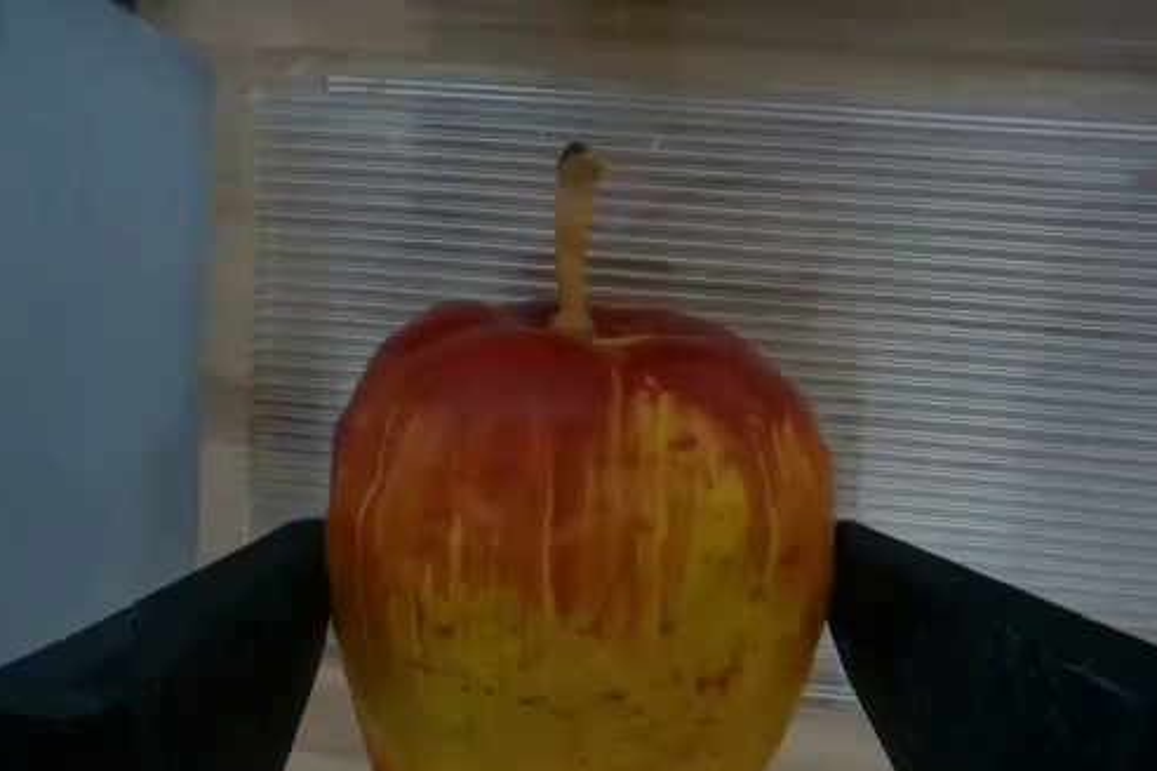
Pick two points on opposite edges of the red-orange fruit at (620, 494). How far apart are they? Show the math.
Actual size: about 6.1 cm
Endpoints: (330, 494), (833, 494)
Size in the image = 833 - 330 = 503 px
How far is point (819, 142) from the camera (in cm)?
13.5
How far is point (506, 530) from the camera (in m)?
0.080
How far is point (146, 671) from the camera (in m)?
0.063
